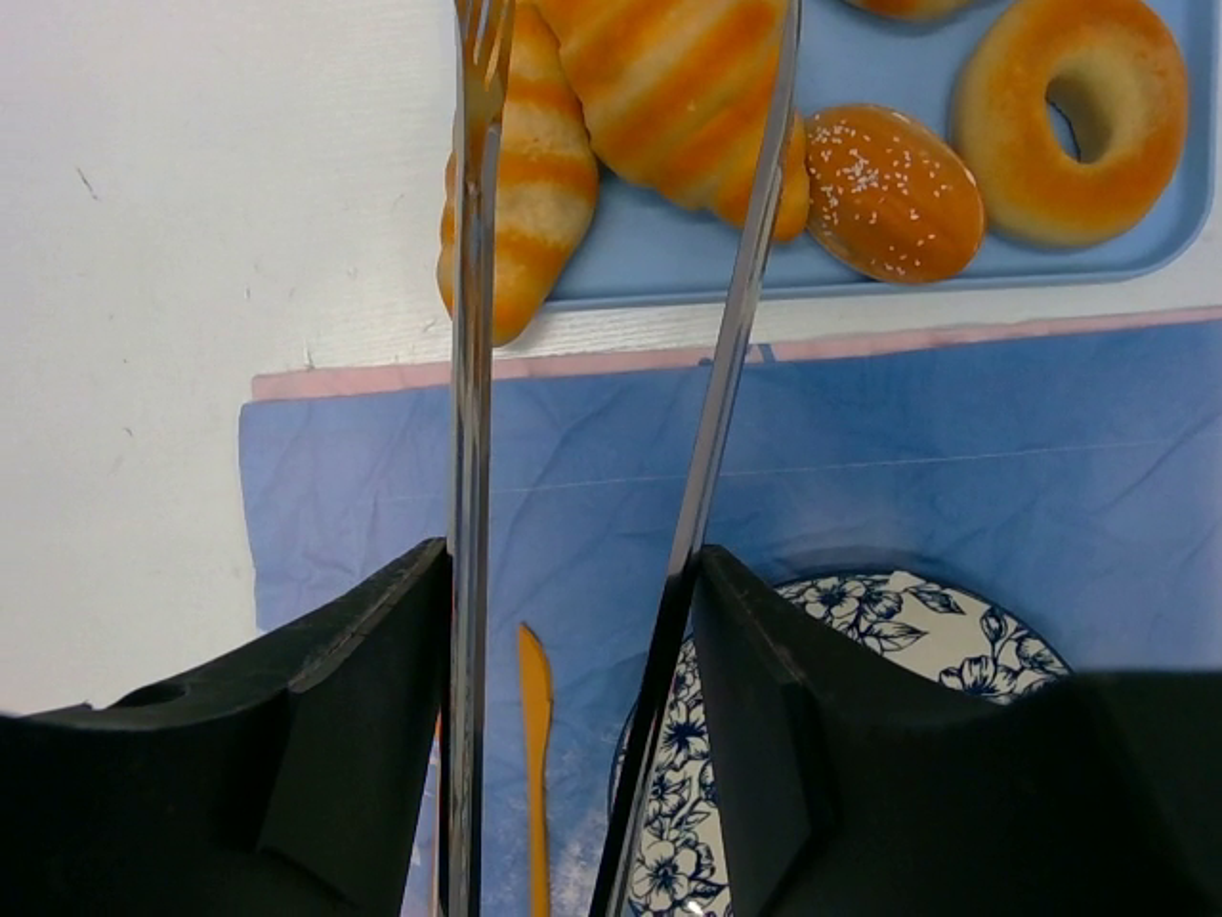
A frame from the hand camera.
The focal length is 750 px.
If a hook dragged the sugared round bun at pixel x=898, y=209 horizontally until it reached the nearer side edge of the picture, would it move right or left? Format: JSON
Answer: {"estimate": "right"}
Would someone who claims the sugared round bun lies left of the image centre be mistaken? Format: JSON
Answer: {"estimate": "yes"}
